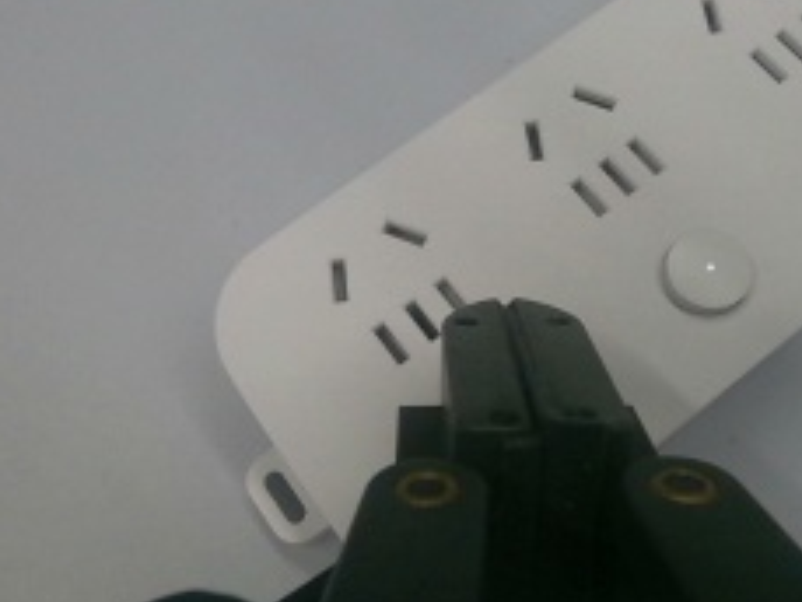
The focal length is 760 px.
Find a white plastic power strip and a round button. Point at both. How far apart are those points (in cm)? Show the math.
White plastic power strip: at (716, 152), depth ≈ 13.0 cm
Round button: at (709, 264), depth ≈ 12.4 cm
Difference across the image ≈ 2.0 cm
Depth difference = 13.0 - 12.4 = 0.6 cm
Total distance = √(difference across the image² + depth difference²) = √(2.0² + 0.6²) = 2.1 cm
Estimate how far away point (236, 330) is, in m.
0.126
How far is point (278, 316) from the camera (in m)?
0.126
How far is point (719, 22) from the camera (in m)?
0.138
